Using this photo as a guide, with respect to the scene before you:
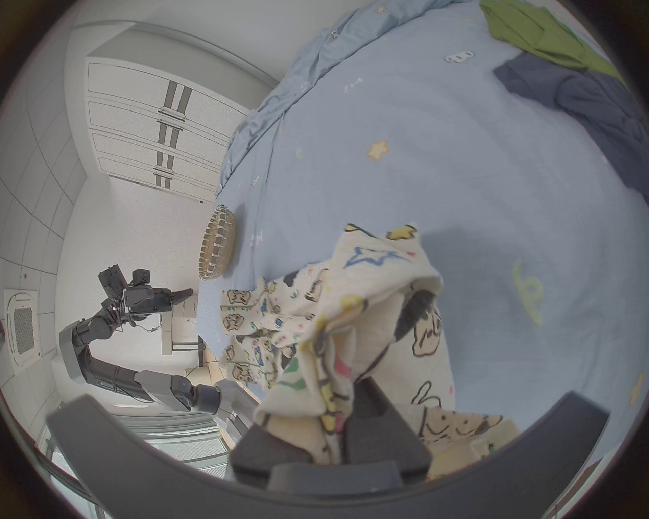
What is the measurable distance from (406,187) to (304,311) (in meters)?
0.210

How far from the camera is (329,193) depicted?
0.882 feet

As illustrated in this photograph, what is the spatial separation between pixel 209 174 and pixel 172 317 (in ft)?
7.696

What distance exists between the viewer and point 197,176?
1522 mm

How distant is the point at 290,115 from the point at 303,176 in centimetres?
34.6

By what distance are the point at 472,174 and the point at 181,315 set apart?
11.444ft

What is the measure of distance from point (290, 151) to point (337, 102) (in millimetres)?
166

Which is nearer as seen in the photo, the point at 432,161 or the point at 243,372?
the point at 432,161

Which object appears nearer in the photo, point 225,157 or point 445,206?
point 445,206

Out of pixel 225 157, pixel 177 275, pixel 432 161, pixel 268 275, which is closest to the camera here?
pixel 432 161

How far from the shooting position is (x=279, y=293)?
0.292m

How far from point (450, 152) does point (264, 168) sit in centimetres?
51.3

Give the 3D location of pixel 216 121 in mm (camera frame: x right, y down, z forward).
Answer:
(-816, -1043, 973)

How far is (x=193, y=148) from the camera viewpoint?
1.161m

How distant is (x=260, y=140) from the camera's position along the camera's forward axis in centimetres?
63.7

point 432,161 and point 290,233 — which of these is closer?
point 432,161

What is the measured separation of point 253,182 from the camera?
21.44 inches

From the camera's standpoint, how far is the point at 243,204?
566 mm

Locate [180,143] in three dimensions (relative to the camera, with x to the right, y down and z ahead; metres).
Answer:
(-1.251, -1.014, 1.071)

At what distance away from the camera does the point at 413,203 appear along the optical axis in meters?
0.171

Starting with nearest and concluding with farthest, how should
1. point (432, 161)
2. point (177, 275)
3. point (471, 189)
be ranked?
1. point (471, 189)
2. point (432, 161)
3. point (177, 275)

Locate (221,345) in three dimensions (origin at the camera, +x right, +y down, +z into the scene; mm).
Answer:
(-354, 292, 514)

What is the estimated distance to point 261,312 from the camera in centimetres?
30.2
